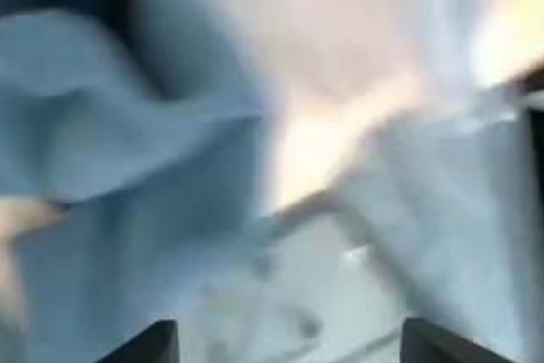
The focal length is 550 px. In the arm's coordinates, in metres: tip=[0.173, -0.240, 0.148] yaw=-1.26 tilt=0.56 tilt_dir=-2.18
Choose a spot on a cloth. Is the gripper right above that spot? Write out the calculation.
Cloth: pixel (73, 105)
Where the gripper would land: (134, 54)
Error right in the picture ≈ -0.026 m
Error up in the picture ≈ -0.007 m
Picture right, in the arm's axes = (cos(yaw), sin(yaw)) = (cos(-1.26), sin(-1.26)) = (0.306, -0.952)
Picture up, in the arm's axes = (-sin(yaw), cos(yaw)) = (0.952, 0.306)
Move = error right * picture right + error up * picture up = -0.026 * (0.306, -0.952) + (-0.007) * (0.952, 0.306) = (-0.015, 0.023) m
Target = tip + move = (0.173, -0.240) + (-0.015, 0.023) = (0.158, -0.217) m
Distance to move = sqrt((-0.015)^2 + 0.023^2) = 0.027 m
Lined up (within 0.02 m)? 0.027 >= 0.02, so no
